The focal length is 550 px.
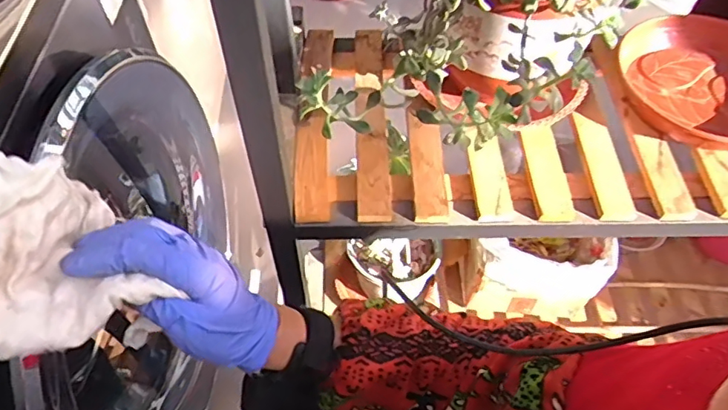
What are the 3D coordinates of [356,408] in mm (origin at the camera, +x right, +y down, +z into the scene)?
(-6, 166, 438)

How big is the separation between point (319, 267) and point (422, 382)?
0.485 metres

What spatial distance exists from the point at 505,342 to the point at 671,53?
38.6 centimetres

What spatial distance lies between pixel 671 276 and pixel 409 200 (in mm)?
732

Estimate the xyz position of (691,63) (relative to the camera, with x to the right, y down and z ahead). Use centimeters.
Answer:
(34.4, -14.8, 58.2)

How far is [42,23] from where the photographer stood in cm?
47.4

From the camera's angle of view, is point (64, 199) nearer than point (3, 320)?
No

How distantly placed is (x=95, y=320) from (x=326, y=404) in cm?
18.2

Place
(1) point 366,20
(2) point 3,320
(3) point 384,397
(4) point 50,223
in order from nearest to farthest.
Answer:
(2) point 3,320, (4) point 50,223, (3) point 384,397, (1) point 366,20

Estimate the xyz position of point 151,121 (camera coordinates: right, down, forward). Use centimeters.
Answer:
(-27.2, -10.6, 70.2)

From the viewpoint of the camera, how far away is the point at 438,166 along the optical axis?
19.49 inches

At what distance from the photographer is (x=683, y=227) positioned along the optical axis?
1.582 ft

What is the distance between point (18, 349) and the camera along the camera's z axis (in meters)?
0.315

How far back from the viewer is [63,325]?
0.331 meters

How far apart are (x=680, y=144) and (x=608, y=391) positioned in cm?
29.6

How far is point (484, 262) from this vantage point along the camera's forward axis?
82.5 cm

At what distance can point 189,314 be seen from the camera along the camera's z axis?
0.359 m

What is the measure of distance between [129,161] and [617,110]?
57.8 cm

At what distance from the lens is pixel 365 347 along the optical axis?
0.414 meters

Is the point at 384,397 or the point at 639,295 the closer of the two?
the point at 384,397

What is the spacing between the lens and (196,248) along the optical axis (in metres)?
0.383

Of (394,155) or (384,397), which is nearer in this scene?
(384,397)

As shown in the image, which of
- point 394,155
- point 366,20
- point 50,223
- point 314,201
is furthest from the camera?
point 366,20
